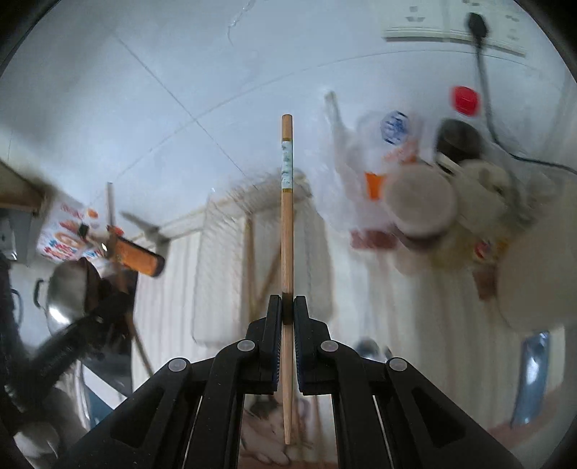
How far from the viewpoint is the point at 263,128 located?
285mm

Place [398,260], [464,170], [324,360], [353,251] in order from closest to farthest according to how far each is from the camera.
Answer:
[324,360] → [464,170] → [398,260] → [353,251]

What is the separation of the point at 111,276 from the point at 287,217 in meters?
0.795

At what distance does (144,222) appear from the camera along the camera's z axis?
479 mm

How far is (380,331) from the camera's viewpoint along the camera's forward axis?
284mm

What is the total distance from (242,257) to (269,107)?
0.274 metres

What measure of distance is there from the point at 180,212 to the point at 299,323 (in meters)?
0.456

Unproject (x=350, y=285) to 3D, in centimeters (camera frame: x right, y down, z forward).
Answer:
(9.6, 6.2, 32.7)

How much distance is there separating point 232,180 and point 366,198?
235 mm

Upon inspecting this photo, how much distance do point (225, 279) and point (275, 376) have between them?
0.371 meters

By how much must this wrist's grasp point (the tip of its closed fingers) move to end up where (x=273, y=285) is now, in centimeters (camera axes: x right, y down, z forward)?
(-2.5, 3.2, 24.7)

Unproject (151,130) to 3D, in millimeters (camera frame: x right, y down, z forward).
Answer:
(-202, -171, 252)

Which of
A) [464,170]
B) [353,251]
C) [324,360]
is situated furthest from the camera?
[353,251]

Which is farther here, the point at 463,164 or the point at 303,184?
the point at 303,184

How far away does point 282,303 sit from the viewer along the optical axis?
12.3 centimetres

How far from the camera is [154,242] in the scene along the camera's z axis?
547 millimetres

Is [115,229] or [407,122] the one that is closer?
[407,122]

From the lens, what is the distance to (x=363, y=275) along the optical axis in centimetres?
32.5

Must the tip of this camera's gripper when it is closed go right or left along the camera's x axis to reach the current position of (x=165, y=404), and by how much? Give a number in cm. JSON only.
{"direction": "left", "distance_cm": 3.7}

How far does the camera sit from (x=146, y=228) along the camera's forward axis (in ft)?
1.653

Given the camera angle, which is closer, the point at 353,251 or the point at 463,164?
the point at 463,164

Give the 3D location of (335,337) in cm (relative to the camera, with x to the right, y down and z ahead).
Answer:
(7.2, 13.7, 30.6)

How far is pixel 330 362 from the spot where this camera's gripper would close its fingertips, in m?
0.059

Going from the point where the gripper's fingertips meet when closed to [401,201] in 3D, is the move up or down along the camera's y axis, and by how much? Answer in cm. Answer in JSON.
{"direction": "up", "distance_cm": 7.6}

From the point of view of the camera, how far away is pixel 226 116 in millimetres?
259

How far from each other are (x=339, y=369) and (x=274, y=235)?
35.6 cm

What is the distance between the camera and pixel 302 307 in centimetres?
10.9
